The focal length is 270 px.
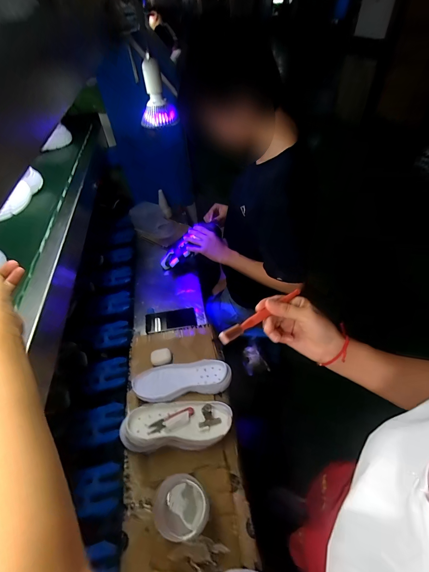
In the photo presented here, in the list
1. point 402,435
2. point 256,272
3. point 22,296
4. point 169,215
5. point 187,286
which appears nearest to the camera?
point 402,435

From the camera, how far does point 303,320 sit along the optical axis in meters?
0.35

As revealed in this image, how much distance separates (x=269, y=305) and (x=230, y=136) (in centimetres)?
67.5

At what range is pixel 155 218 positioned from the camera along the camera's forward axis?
46.60 inches

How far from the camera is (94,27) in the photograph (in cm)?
95.3

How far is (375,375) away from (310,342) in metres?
0.10

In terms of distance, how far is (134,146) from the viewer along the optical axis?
4.072 ft

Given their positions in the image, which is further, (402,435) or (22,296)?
(22,296)

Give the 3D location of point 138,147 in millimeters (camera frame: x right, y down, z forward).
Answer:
(-352, -638, 1253)

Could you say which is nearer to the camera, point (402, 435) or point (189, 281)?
point (402, 435)

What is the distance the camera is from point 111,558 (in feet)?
1.75

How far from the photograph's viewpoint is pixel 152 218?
1181 mm

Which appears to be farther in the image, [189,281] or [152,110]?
[189,281]

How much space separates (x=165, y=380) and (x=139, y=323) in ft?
0.82

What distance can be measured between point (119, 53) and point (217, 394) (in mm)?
1231

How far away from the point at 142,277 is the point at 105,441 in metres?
0.57

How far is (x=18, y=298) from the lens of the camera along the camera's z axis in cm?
46.4

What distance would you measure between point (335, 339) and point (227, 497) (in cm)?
42.4

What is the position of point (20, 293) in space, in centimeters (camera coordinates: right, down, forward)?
(-33.7, 1.3, 47.0)

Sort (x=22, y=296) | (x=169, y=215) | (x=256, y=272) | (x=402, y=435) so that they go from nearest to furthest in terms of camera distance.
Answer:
(x=402, y=435)
(x=22, y=296)
(x=256, y=272)
(x=169, y=215)

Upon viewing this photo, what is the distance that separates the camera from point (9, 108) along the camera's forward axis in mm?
831

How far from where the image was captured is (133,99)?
1.10 metres

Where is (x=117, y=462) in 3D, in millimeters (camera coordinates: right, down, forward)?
(-235, 428, 655)
